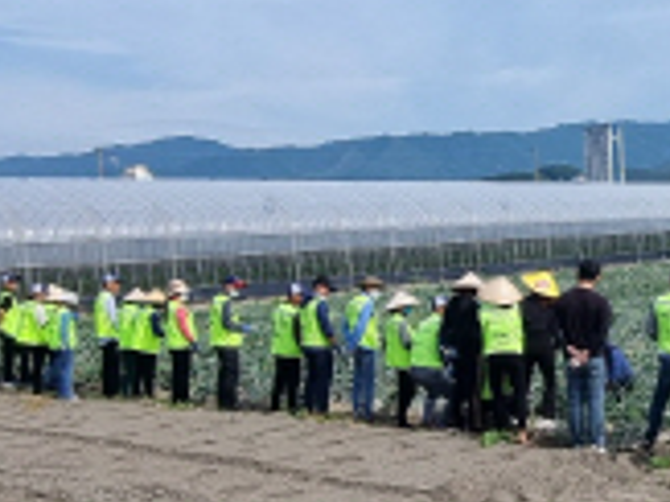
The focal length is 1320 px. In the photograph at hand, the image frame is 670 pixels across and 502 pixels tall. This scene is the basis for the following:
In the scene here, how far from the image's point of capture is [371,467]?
1267 centimetres

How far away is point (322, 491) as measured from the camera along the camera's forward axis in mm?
11719

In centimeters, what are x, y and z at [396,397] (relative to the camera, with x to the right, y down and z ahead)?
(83, 186, 1701)

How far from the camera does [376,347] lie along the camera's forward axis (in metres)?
17.2

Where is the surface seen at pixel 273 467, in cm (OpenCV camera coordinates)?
(-52, 207, 1307)

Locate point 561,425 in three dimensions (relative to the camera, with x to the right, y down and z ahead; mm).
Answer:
(2526, 1959, 14577)

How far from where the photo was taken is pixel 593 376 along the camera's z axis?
517 inches

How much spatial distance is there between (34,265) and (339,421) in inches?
872

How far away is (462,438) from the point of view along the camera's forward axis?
14.3 meters

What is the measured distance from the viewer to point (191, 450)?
47.4 feet

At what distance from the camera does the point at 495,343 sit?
1404cm

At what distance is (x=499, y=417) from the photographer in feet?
47.5

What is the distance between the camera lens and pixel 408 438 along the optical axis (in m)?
14.4
